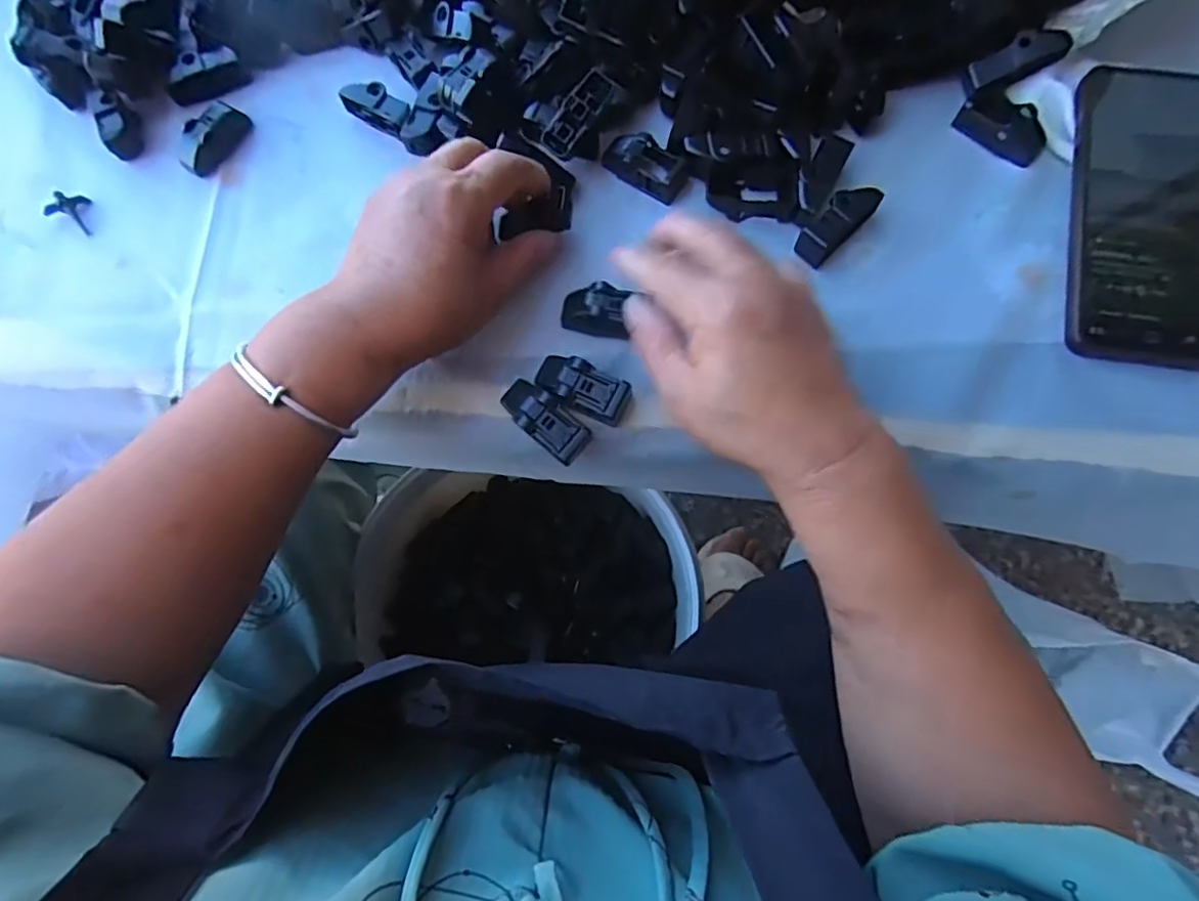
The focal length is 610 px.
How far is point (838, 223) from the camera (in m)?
0.328
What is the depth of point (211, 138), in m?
0.351
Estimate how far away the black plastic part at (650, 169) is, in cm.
35.2
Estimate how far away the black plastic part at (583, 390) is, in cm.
31.8
